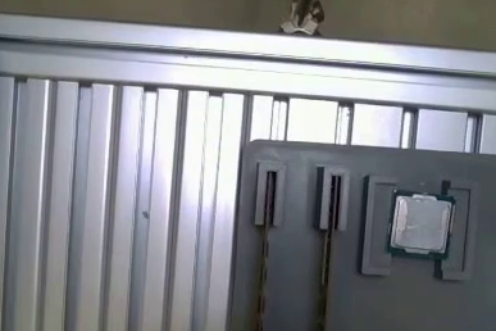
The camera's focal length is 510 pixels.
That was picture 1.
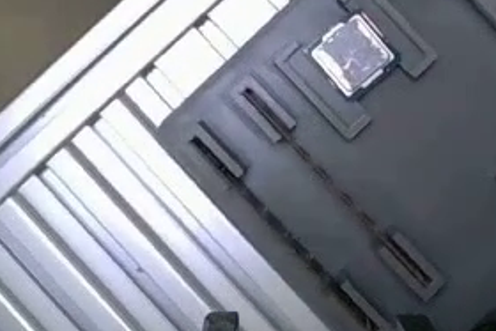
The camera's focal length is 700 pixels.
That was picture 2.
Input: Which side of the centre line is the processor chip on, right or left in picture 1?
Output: Right
